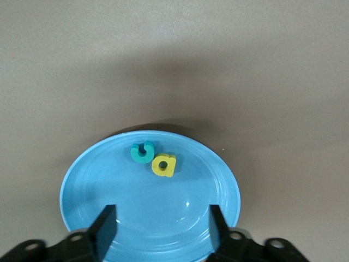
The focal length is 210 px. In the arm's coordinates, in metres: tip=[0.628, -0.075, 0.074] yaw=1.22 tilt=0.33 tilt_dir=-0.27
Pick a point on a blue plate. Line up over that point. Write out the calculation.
Blue plate: at (98, 185)
Spot straight below the gripper: (164, 163)
Gap right in the picture ≈ -0.077 m
Gap up in the picture ≈ -0.027 m
Picture right, in the arm's axes = (cos(yaw), sin(yaw)) = (cos(1.22), sin(1.22)) = (0.344, 0.939)
Picture up, in the arm's axes = (-sin(yaw), cos(yaw)) = (-0.939, 0.344)
Move = gap right × picture right + gap up × picture up = -0.077 × (0.344, 0.939) + (-0.027) × (-0.939, 0.344) = (-0.001, -0.082) m
Target = tip + move = (0.628, -0.075) + (-0.001, -0.082) = (0.627, -0.157) m
Length of the move = √((-0.001)² + (-0.082)²) = 0.082 m
Lined up before the move (within 0.02 m)? 0.082 ≥ 0.02, so no
